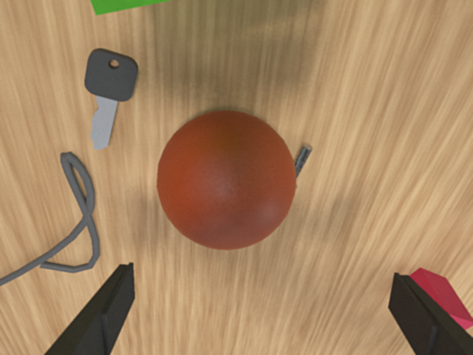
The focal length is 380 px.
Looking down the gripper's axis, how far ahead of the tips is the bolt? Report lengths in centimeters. 6.8cm
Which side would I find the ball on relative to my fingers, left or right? left
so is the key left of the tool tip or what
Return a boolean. true
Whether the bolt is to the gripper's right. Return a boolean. true
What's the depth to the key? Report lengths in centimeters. 15.2cm
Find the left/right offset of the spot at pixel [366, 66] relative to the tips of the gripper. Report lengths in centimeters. right: 4.7cm
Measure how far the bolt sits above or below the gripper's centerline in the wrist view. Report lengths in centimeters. up: 2.5cm
